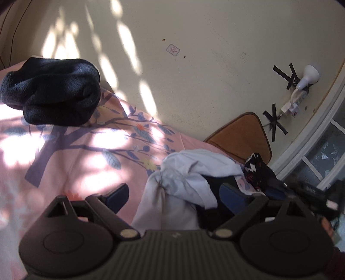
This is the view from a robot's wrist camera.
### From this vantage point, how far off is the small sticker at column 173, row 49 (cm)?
About 37.9 cm.

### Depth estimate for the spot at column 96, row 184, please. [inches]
About 7.5 in from the camera.

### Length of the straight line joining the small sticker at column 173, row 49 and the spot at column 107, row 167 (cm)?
My estimate is 34.7 cm.

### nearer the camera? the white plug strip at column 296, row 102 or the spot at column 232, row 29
The spot at column 232, row 29 is in front.

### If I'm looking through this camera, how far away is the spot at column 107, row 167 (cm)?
About 22.7 cm from the camera.

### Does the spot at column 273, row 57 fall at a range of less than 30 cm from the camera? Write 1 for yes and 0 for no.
0

